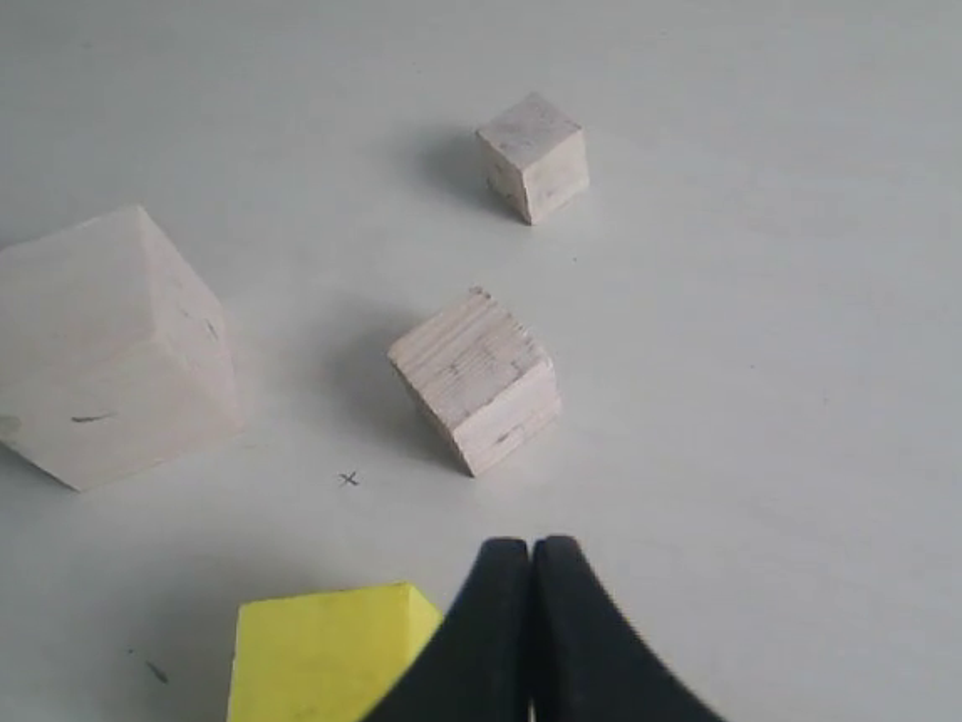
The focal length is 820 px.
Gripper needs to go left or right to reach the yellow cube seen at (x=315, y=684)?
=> Left
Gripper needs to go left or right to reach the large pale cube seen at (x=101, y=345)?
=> Left
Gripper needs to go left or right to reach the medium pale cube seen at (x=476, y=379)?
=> Left
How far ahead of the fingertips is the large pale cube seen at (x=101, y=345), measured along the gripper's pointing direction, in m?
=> Approximately 0.210 m
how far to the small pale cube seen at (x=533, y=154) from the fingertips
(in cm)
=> Approximately 30.6 cm
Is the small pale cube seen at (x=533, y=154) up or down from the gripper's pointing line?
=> Up
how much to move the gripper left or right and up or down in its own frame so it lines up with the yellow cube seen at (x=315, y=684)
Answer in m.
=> Left: 0.065 m / down: 0.113 m
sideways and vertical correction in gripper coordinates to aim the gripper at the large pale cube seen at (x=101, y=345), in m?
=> Left: 0.163 m / down: 0.031 m
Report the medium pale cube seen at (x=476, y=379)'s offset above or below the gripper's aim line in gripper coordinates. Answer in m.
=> Down: 0.043 m
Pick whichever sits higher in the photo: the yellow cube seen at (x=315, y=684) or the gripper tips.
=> The gripper tips
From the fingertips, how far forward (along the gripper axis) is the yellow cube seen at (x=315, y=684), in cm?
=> Approximately 11.4 cm
